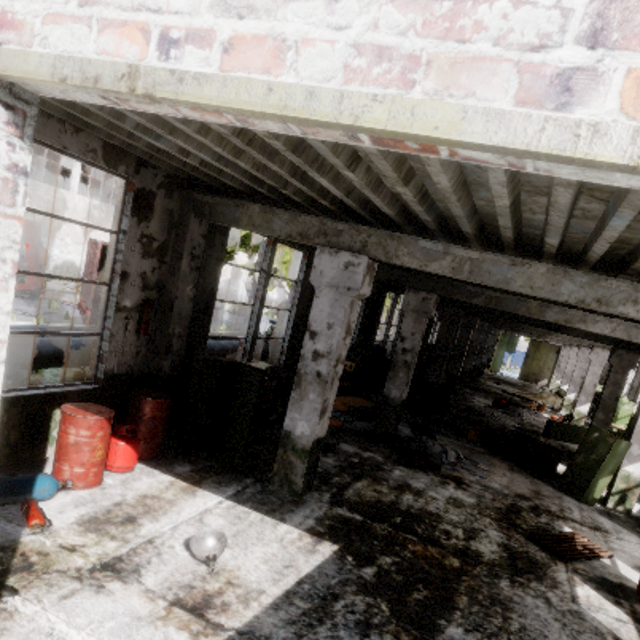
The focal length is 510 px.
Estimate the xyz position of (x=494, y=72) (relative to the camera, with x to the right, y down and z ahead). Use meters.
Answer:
(0.57, -0.78, 1.76)

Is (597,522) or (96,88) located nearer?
(96,88)

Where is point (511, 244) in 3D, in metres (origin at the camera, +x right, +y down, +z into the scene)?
(2.59, -0.96, 6.90)

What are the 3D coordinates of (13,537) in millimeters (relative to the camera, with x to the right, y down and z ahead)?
(-3240, 2333, 5294)

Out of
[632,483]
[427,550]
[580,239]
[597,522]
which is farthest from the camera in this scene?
[632,483]

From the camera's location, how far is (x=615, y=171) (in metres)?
1.66

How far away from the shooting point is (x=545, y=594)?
6.48 metres

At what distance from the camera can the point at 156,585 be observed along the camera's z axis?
4.97 m

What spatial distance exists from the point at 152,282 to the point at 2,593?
5229mm

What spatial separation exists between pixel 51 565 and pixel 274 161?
4854 millimetres

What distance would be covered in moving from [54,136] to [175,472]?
15.8 ft

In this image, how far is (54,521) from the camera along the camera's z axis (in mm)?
5767

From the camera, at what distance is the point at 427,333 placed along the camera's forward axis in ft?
102

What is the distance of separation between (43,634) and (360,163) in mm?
5181

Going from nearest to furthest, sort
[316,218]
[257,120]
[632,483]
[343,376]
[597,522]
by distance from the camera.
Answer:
[257,120]
[316,218]
[597,522]
[632,483]
[343,376]

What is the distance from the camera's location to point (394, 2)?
1908 mm

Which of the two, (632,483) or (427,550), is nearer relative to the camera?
(427,550)

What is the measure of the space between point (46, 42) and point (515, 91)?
2.04m

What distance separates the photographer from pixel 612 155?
5.25 ft

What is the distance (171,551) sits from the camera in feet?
18.5

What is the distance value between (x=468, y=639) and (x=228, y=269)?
4597 cm

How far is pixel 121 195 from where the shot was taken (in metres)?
8.01
